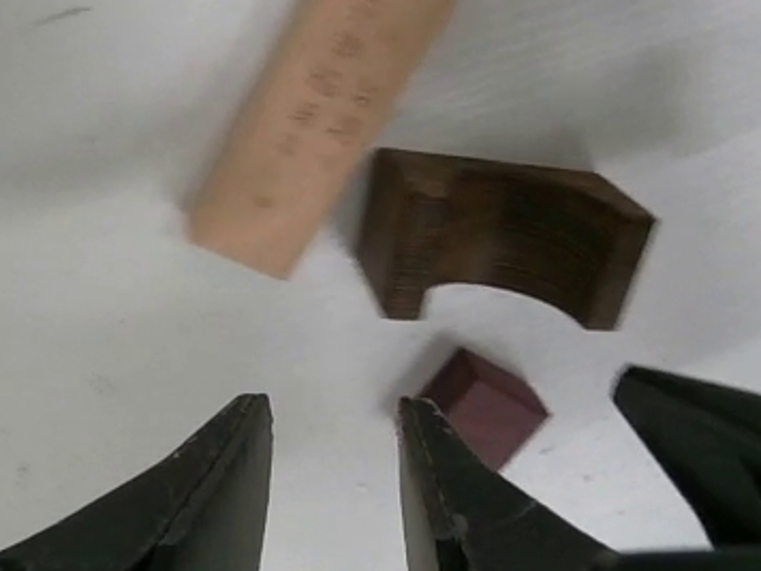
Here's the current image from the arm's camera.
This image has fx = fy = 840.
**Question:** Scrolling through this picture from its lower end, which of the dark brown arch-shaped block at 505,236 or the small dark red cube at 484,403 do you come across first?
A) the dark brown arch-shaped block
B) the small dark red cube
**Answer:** B)

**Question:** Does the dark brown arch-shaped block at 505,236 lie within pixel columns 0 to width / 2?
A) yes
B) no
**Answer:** B)

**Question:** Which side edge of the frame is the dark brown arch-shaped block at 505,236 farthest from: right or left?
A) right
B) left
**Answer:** B)

